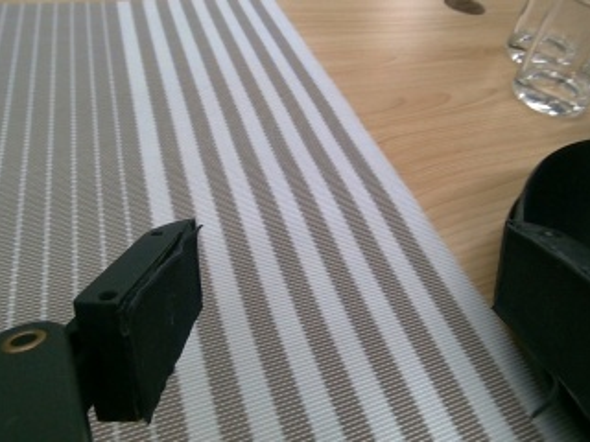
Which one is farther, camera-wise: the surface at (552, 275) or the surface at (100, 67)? the surface at (100, 67)
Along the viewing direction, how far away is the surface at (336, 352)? about 0.178 m
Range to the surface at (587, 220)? about 0.221 m
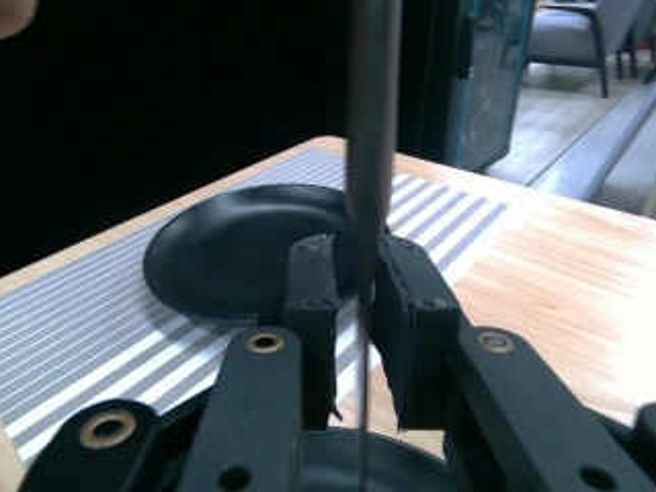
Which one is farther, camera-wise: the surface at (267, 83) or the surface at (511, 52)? the surface at (511, 52)
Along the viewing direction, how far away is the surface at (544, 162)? about 2.115 m
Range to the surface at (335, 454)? about 0.216 m
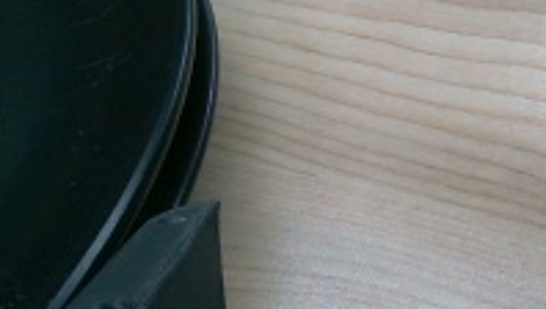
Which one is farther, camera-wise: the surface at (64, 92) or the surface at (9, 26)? the surface at (9, 26)
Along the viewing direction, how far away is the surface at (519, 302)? about 0.108 m
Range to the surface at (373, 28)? about 0.166 m
